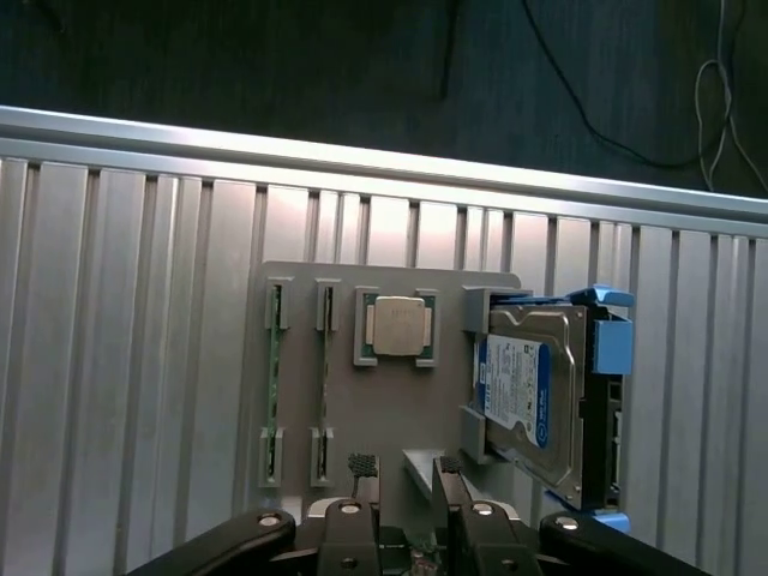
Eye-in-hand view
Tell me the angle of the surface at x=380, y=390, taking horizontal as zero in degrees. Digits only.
1

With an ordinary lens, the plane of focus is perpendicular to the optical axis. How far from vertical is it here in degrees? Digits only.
80

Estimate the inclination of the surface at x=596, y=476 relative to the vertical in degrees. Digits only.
86

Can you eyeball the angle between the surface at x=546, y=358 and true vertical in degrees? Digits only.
1

